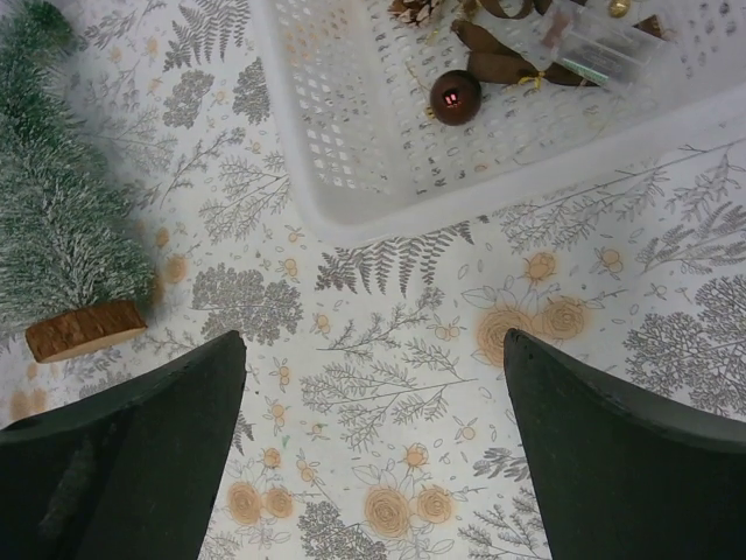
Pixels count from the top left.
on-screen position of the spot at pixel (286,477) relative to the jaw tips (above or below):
below
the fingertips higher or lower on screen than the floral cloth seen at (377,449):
higher
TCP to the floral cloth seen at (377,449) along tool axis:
6 centimetres
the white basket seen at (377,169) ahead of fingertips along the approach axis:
21 centimetres
